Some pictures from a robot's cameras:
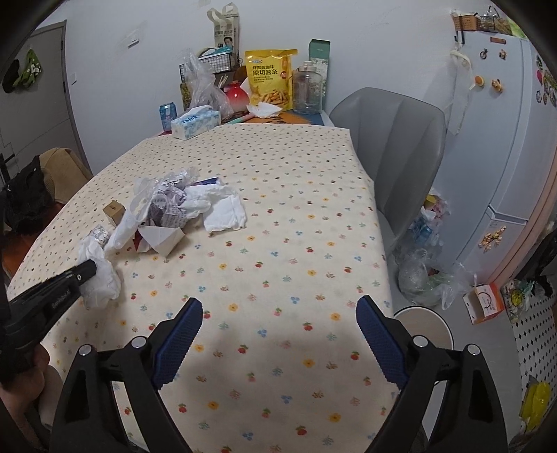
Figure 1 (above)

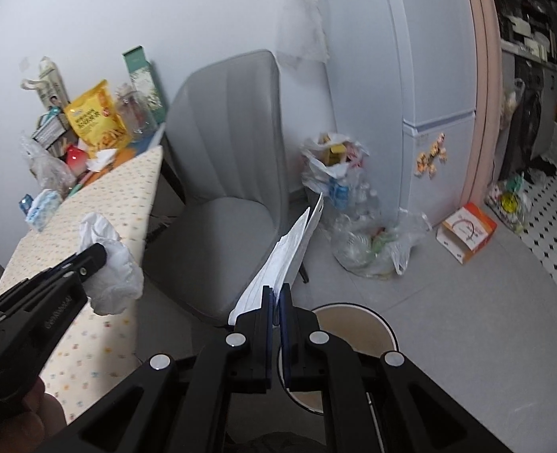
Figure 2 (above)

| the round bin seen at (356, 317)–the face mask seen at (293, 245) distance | 44.2 cm |
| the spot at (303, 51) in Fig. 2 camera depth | 84.2 cm |
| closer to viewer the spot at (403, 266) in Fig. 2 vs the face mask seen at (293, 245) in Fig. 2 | the face mask seen at (293, 245) in Fig. 2 |
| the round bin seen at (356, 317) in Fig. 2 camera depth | 51.1 cm |
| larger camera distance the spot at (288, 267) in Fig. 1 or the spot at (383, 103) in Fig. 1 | the spot at (383, 103) in Fig. 1 |
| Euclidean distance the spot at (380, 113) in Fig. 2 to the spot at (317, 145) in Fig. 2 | 36.0 cm |
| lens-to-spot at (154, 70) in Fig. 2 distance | 77.3 cm |
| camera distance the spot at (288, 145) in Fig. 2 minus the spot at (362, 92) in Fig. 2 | 37.1 cm |
